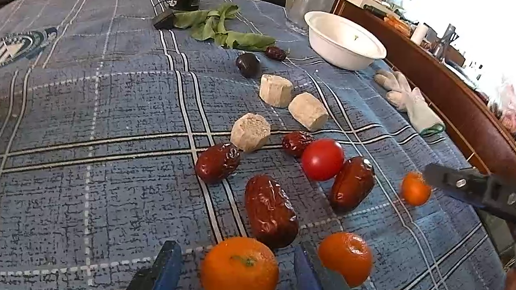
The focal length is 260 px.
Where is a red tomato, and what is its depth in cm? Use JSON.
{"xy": [323, 158], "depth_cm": 17.1}
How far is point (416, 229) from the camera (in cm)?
18.2
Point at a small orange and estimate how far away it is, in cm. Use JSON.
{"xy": [238, 273], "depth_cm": 9.9}
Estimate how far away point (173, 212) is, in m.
0.14
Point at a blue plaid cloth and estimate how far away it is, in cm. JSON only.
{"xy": [109, 105], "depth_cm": 18.1}
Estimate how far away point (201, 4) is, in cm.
41.3
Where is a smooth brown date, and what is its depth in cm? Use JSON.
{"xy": [273, 221], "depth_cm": 12.8}
